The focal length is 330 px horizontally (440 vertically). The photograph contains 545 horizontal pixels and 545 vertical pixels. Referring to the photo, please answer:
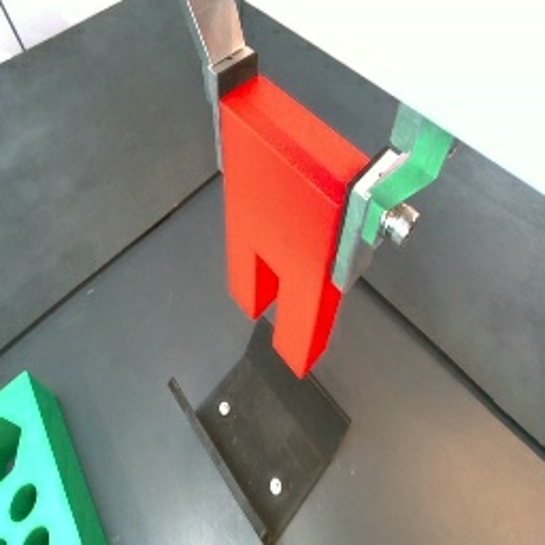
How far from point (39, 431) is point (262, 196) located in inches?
11.23

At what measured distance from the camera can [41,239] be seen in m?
0.41

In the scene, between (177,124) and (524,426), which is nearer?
(524,426)

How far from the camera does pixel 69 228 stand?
41.8 centimetres

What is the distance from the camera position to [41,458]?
0.29 meters

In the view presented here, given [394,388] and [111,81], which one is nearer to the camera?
[394,388]

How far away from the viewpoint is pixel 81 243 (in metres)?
0.42

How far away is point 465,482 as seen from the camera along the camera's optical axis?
11.68 inches

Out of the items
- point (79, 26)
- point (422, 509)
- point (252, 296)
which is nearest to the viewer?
point (252, 296)

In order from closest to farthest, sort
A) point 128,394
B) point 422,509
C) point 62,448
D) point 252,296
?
point 252,296
point 422,509
point 62,448
point 128,394

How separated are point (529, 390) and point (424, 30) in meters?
0.34

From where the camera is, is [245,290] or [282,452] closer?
[245,290]

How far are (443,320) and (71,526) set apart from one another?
1.200 feet

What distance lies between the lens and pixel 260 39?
467 mm

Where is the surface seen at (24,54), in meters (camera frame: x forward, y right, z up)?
(0.391, -0.286, 0.196)

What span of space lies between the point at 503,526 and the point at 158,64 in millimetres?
543

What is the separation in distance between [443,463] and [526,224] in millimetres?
178

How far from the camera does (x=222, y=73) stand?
140 mm

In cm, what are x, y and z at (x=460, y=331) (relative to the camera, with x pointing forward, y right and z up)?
(33.4, 19.7, -4.2)

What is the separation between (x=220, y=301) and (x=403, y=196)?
0.33 m

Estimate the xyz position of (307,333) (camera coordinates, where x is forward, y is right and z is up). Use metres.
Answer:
(0.167, 0.021, -0.022)

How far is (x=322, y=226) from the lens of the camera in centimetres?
12.3

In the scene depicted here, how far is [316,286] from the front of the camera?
0.14m
